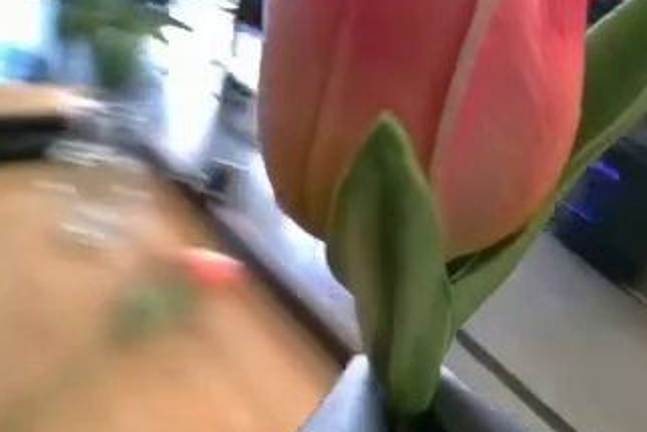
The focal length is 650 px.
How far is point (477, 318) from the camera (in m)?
2.446
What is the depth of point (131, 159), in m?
0.775
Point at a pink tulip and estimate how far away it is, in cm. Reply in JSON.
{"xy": [430, 1], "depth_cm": 7.9}
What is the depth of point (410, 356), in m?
0.092
